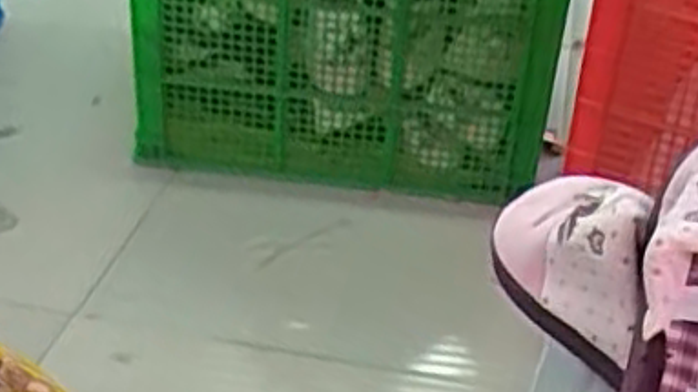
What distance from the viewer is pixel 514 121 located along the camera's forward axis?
160.5 cm

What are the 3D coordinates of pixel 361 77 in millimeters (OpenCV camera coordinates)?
(19, -166, 1571)

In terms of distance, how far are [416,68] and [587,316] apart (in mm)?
1035

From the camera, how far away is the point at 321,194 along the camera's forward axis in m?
1.661

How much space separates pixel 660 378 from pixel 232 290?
3.574 ft

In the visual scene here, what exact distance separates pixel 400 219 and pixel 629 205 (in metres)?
1.095

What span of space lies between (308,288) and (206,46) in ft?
1.223

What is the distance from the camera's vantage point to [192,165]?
1.623 m

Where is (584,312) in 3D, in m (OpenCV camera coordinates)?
(0.121, 0.060, 0.560)

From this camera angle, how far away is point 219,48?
61.68 inches

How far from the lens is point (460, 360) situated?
1.414 meters

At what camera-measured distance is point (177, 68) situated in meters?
1.592

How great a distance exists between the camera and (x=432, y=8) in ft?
4.983

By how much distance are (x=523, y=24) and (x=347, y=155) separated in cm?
32.1

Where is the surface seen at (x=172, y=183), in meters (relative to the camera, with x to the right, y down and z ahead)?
(-0.256, -0.018, 1.638)

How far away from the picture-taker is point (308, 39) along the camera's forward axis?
1548mm

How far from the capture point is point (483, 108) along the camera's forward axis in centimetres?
160.3

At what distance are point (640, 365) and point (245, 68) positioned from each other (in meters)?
1.169
